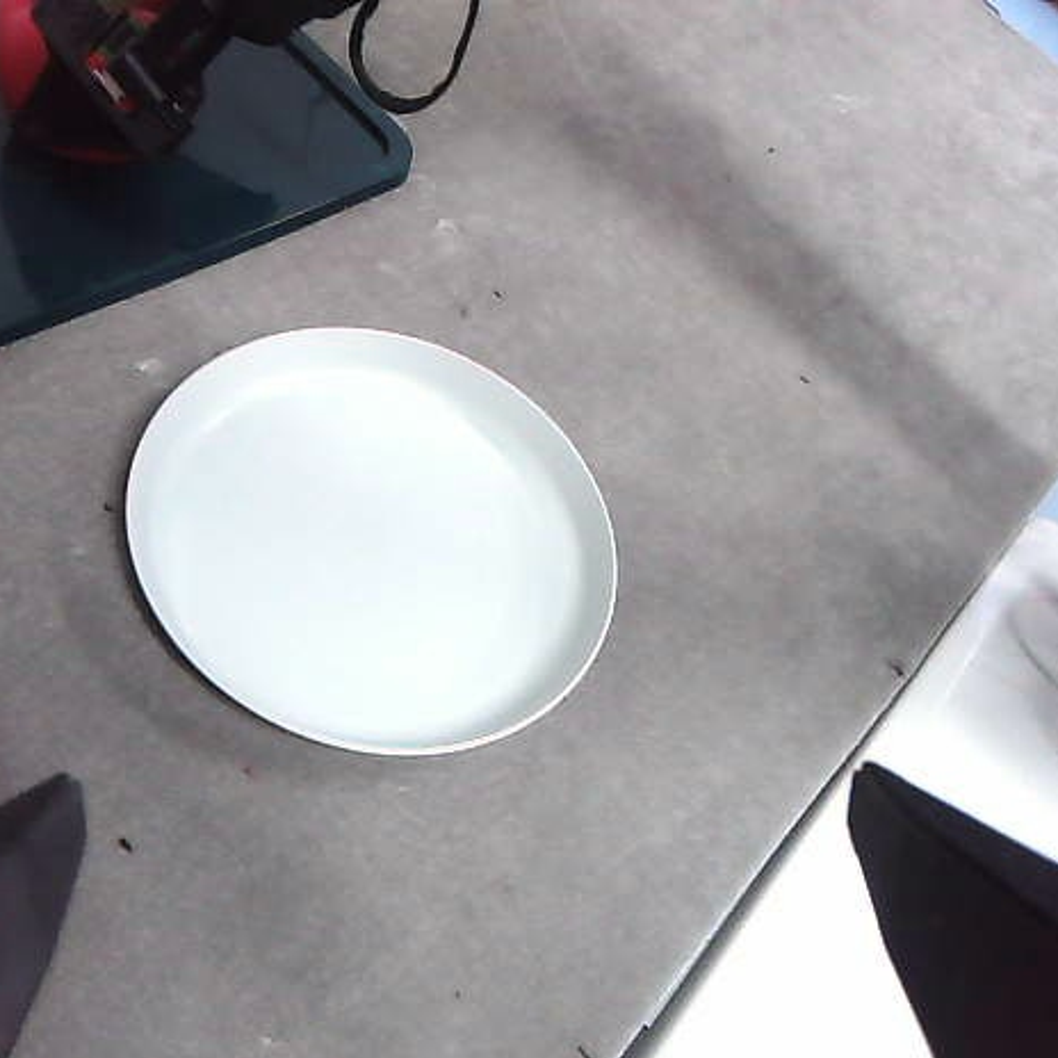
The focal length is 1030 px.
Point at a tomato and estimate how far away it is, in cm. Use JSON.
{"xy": [17, 55], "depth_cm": 41.3}
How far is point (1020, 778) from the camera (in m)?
0.45
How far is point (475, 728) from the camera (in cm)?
37.0
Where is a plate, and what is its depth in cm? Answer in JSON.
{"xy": [368, 536], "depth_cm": 40.3}
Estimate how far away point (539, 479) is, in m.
0.44
